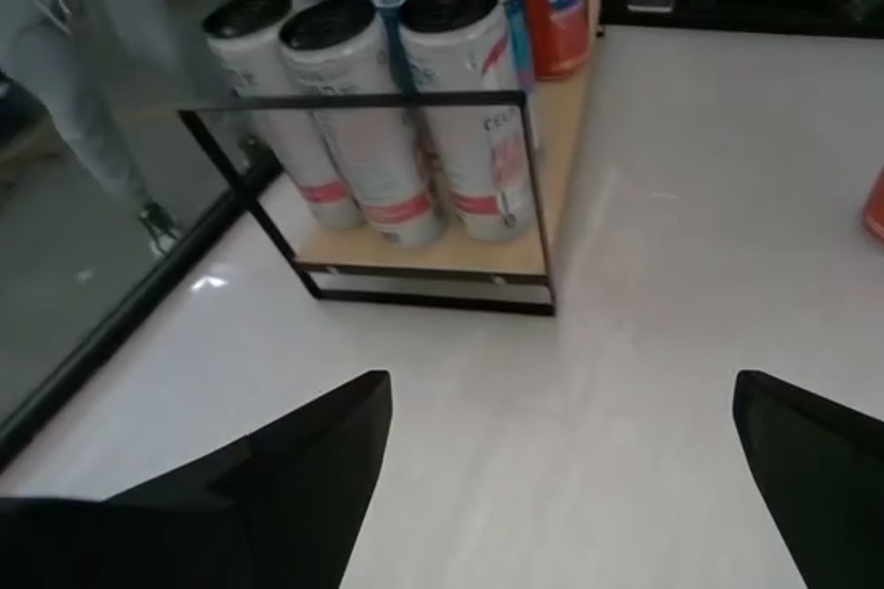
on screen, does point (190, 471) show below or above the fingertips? Point (190, 471) appears below the fingertips in the shot.
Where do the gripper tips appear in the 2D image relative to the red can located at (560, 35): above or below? The gripper tips appear below the red can located at (560, 35) in the 2D image.
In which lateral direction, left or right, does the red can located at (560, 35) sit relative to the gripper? Horizontally, the red can located at (560, 35) is offset from the gripper to the right.
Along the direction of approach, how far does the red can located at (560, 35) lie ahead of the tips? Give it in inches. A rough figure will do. Along where the gripper points, the separation between its tips and the red can located at (560, 35) is 16 inches.
